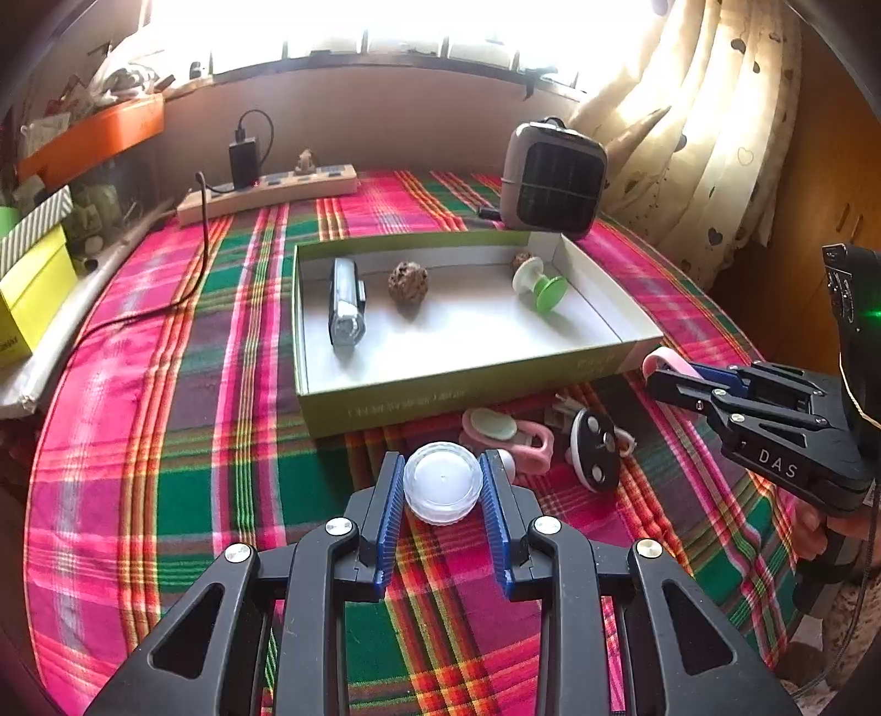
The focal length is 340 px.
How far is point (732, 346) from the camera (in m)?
0.29
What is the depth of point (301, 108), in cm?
40.3
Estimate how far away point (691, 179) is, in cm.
52.3
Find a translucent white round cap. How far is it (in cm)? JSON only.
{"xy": [441, 476], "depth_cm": 11.2}
